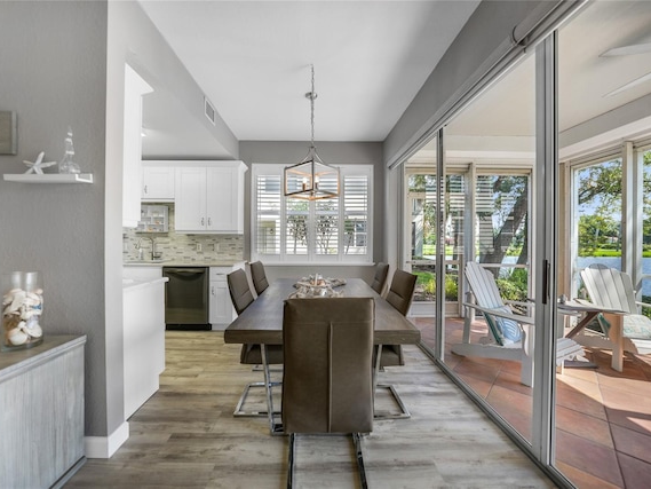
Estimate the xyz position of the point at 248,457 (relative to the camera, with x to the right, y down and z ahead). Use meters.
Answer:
(-0.44, 1.21, 1.86)

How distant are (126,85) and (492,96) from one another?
3124 millimetres

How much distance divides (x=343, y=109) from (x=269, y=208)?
2003mm

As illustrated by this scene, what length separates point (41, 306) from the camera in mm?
1622

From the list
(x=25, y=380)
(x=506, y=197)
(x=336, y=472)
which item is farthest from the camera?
(x=506, y=197)

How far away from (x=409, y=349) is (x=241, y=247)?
291cm

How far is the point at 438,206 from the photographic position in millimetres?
3300

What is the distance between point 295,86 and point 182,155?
2.27m

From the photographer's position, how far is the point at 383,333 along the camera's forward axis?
5.68 feet

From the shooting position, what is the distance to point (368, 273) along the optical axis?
5.33 m

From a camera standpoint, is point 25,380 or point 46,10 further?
point 46,10

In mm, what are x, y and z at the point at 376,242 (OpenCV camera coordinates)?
(822, -38, 5356)

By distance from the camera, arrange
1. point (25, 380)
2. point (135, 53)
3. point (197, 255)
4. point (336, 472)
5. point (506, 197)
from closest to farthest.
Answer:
point (25, 380)
point (336, 472)
point (135, 53)
point (506, 197)
point (197, 255)

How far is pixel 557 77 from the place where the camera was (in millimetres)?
1723

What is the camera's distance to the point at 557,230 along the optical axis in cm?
172

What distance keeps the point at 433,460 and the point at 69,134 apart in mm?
2680

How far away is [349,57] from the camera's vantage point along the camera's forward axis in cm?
285

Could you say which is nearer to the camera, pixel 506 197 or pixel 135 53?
pixel 135 53

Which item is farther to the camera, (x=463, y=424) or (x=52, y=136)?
(x=463, y=424)

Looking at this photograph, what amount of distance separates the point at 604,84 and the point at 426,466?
2.49m

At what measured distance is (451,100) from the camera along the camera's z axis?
2.64 metres

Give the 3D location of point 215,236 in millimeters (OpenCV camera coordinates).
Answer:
(-1744, -128, 5162)

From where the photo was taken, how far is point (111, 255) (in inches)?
73.5
